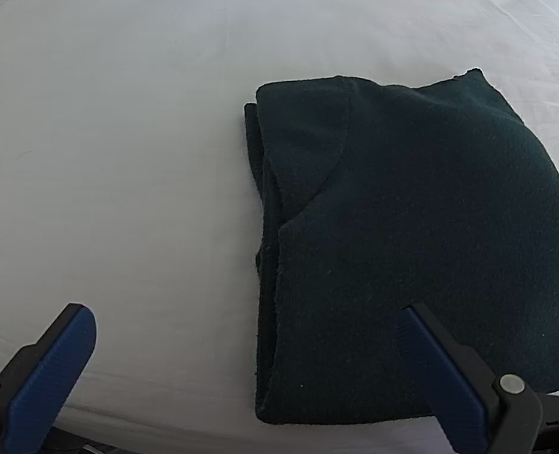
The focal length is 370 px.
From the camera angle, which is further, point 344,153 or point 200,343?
point 344,153

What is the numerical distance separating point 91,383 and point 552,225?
299 millimetres

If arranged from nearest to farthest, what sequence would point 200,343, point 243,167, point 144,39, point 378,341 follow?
1. point 378,341
2. point 200,343
3. point 243,167
4. point 144,39

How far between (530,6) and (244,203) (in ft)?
3.005

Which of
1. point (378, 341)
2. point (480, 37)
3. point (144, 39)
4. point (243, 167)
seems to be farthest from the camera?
point (480, 37)

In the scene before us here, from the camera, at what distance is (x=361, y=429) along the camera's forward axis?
0.542 feet

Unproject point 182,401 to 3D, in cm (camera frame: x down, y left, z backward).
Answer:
(9.1, 4.8, -16.9)

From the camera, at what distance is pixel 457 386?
7.5 cm

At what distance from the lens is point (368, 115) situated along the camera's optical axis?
0.246 meters

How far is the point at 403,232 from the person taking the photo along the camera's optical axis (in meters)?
0.188

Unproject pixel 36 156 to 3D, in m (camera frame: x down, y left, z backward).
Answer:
(-0.056, 0.204, -0.256)

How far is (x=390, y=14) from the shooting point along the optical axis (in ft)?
1.503

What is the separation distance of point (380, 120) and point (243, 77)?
155 millimetres

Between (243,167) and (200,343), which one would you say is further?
(243,167)

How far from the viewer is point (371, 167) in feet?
0.709

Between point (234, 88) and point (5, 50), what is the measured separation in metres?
0.372

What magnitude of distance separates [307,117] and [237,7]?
0.978ft

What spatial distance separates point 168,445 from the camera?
0.171 m

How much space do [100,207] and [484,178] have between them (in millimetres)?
260

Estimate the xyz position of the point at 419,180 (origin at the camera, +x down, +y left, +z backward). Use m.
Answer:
(-0.027, -0.085, -0.210)

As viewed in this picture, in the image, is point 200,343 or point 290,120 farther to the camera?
point 290,120

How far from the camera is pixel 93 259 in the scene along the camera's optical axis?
21.0cm

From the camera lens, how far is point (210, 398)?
0.563 ft
